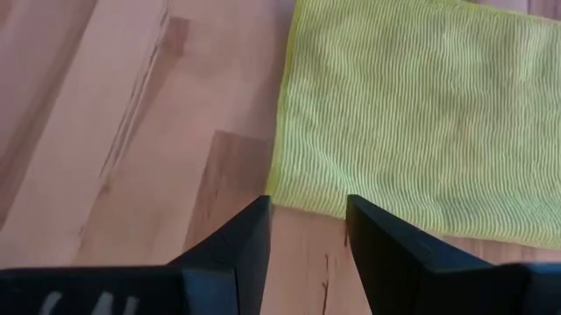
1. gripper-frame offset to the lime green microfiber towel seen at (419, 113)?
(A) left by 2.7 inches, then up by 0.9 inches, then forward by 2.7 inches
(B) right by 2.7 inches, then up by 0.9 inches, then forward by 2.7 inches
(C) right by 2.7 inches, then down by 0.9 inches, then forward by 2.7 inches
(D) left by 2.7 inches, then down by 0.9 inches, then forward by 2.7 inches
(B)
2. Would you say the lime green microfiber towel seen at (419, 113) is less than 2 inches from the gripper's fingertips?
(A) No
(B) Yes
(A)
